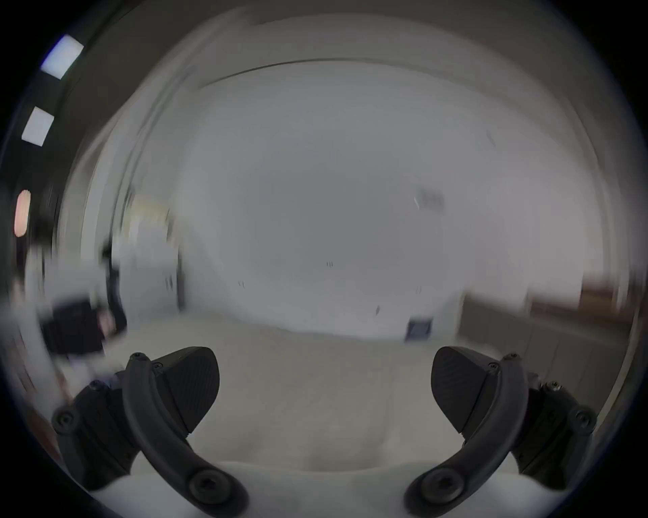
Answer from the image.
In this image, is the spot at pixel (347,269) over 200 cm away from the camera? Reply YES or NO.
NO
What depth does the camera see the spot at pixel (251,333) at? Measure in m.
~1.078 m
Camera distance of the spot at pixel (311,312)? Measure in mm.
~1255 mm
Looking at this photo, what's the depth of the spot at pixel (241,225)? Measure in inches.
~53.3 in
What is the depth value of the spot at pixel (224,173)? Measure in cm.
~140.4 cm
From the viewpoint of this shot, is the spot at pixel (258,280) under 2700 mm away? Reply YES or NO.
YES
